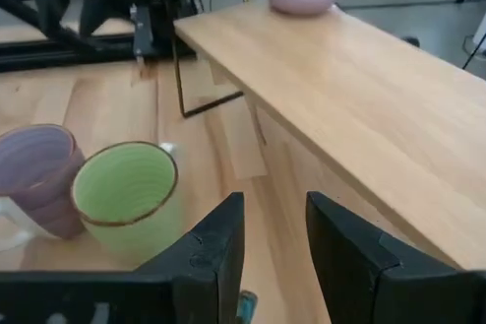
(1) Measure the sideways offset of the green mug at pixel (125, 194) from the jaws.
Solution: Left: 5.2 inches
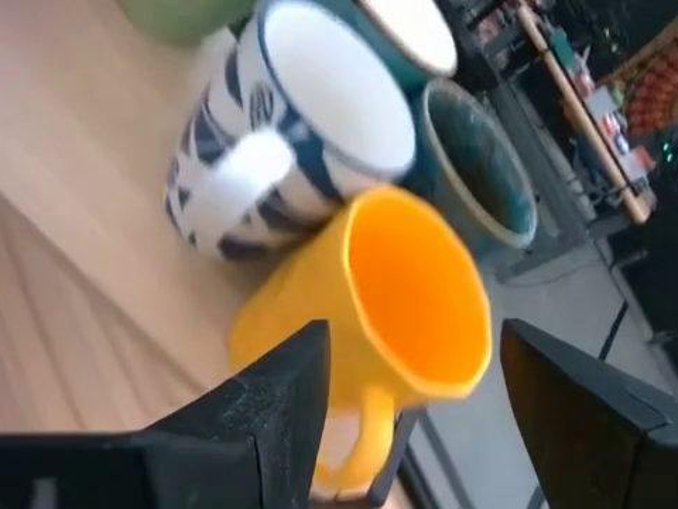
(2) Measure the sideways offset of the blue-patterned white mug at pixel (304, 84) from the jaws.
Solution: Left: 1.5 inches
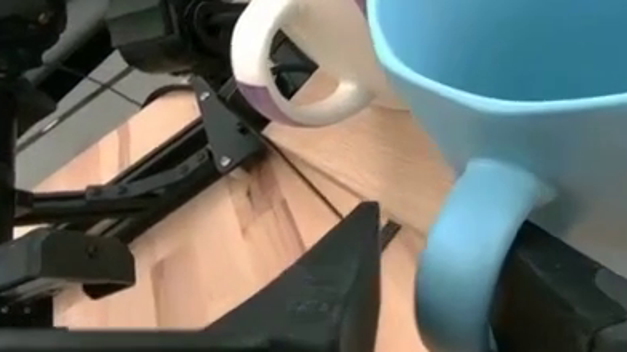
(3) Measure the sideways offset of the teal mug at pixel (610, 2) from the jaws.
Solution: Right: 1.8 inches
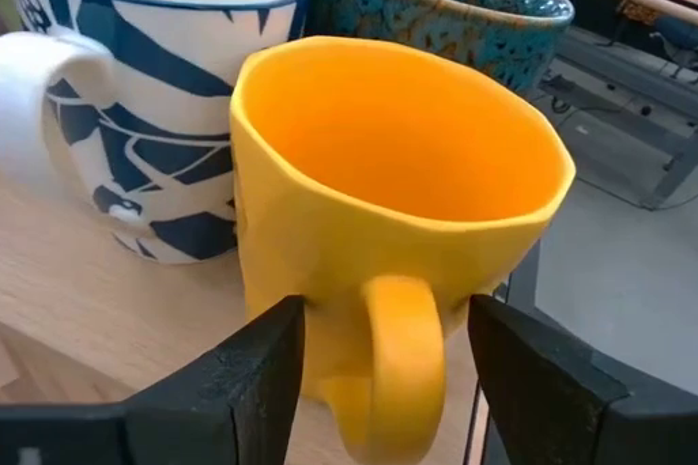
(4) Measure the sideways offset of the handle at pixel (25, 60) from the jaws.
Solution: Left: 3.3 inches
